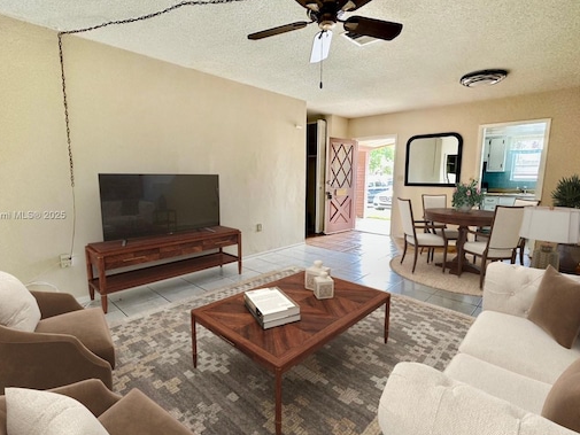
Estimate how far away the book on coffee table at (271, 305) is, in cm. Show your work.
Edge pixels: (249, 312), (293, 300)
Real span ~ 29.0 cm
Span in the image = sqrt((293 - 249)**2 + (312 - 300)**2) = 46 px
Focal length ~ 300 px
Distance from the camera = focal length * real span / span in the image = 300 * 29.0 / 46 = 189.1 cm
